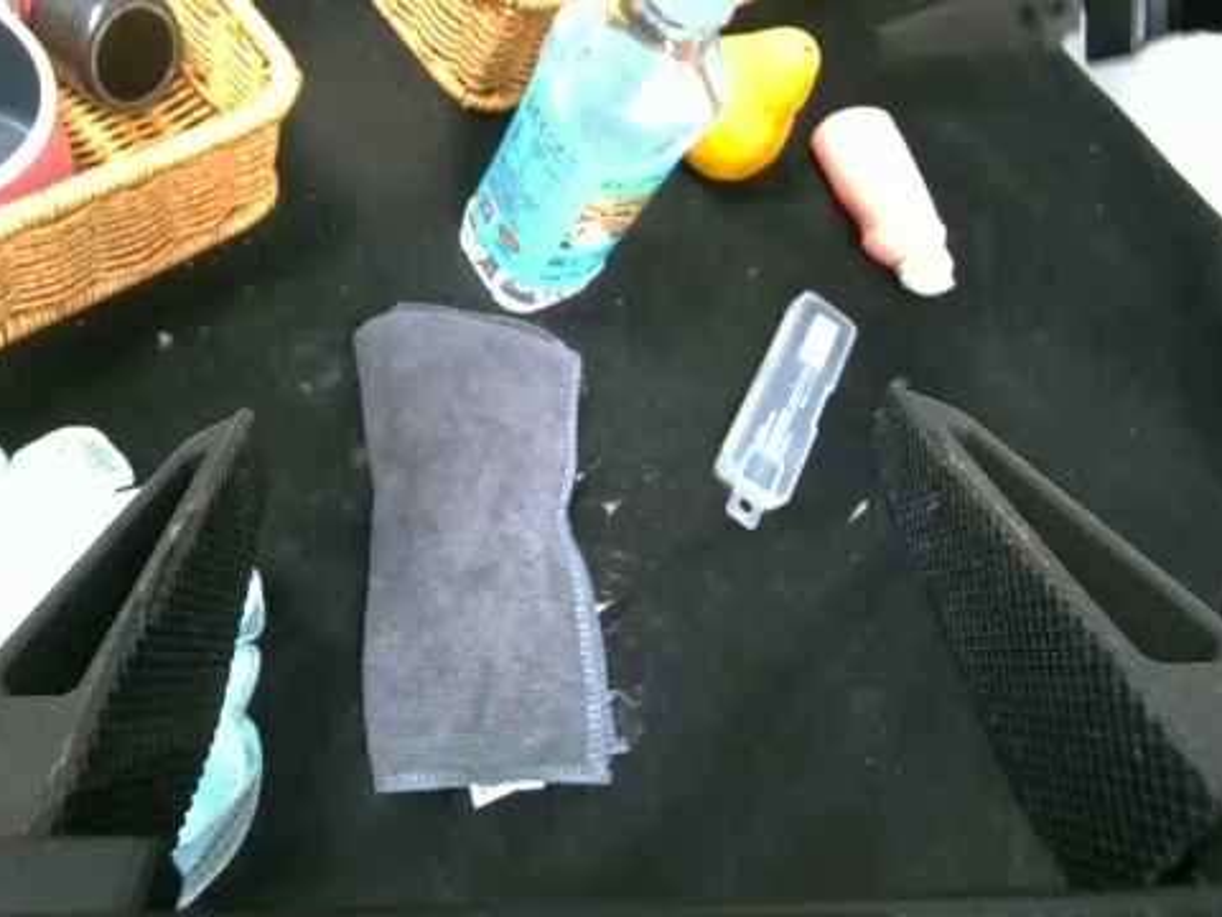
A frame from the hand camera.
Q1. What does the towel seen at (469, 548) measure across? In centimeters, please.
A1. Around 7.9 centimeters across.

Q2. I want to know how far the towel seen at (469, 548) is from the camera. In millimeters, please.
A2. 298 millimeters, roughly.

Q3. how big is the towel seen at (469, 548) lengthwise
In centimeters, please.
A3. Looks like 17.5 centimeters.

